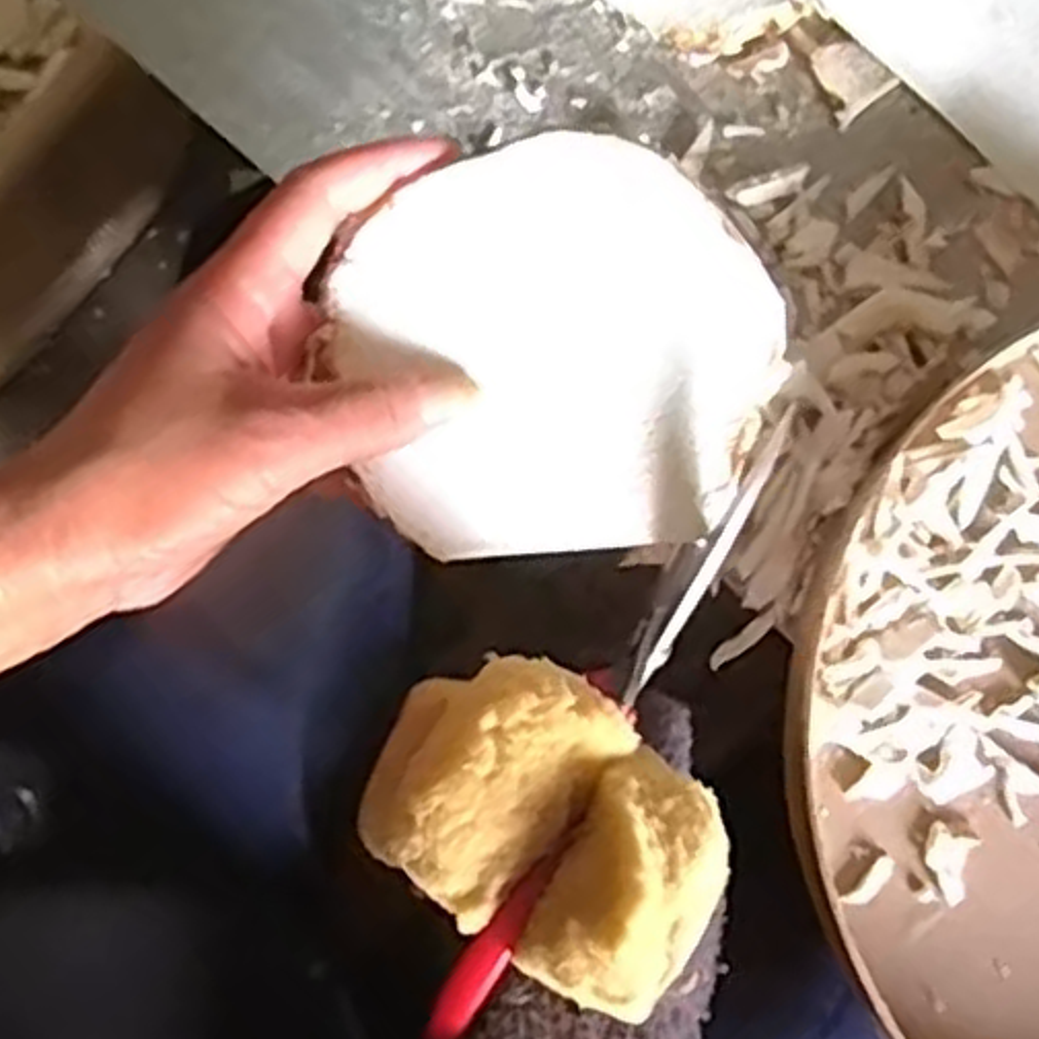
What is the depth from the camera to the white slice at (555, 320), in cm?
33.9
